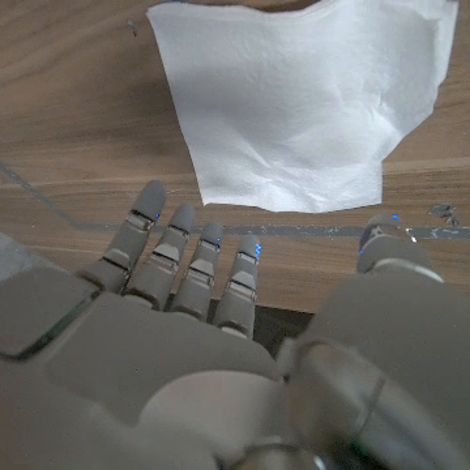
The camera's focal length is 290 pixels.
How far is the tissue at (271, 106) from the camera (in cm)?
16.1
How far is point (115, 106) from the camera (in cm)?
20.2
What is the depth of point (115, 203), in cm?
32.4
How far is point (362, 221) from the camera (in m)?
0.243
